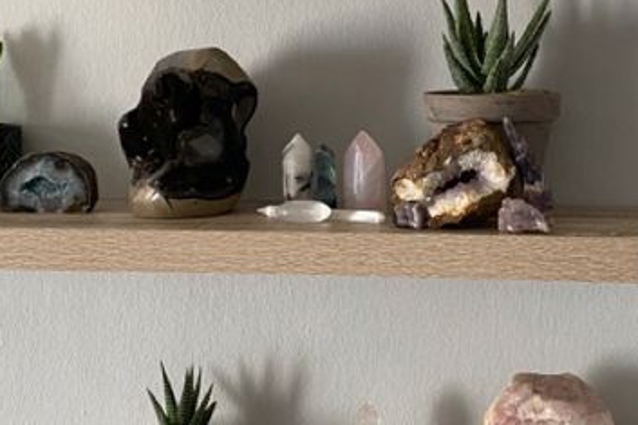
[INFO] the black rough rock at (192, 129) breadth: 0.10 metres
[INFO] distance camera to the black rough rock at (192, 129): 1.66 metres
